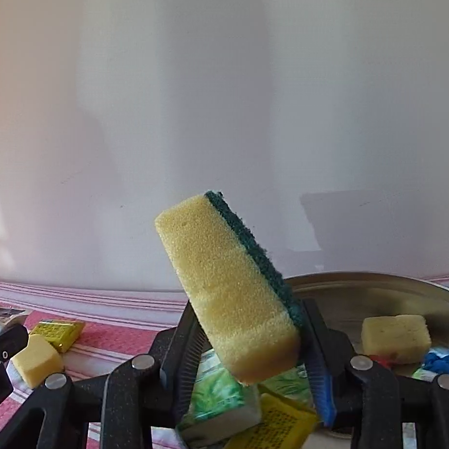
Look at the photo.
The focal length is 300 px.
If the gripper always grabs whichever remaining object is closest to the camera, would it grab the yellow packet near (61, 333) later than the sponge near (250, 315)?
yes
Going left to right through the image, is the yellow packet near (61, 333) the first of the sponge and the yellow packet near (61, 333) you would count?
yes
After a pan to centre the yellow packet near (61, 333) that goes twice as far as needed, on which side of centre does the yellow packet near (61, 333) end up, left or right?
right
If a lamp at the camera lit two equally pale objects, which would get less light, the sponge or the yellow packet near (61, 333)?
the yellow packet
